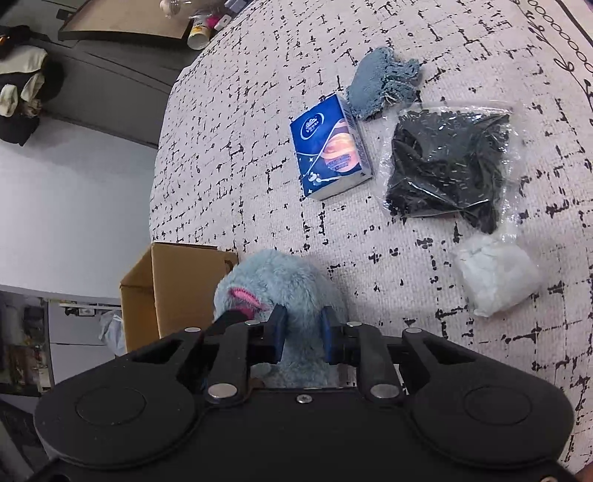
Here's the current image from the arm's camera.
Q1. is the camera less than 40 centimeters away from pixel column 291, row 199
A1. Yes

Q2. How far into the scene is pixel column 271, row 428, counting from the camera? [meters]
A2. ~0.05 meters

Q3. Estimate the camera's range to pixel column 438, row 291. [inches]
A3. ~6 inches

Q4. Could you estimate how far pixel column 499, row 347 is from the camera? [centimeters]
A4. ~12 centimeters

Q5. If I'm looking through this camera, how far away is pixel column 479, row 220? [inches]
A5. ~4 inches

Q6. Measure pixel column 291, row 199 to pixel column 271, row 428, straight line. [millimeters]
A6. ~207 millimeters

